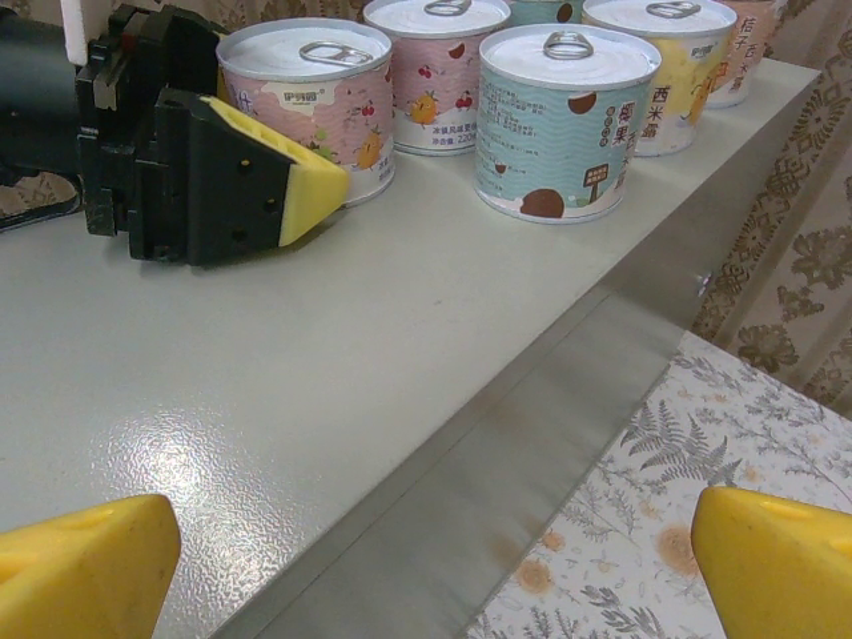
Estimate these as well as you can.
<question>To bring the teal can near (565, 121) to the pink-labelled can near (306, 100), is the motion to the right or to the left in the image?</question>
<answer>left</answer>
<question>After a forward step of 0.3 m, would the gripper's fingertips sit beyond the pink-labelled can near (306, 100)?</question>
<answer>yep</answer>
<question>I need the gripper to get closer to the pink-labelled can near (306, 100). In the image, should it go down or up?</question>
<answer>up</answer>
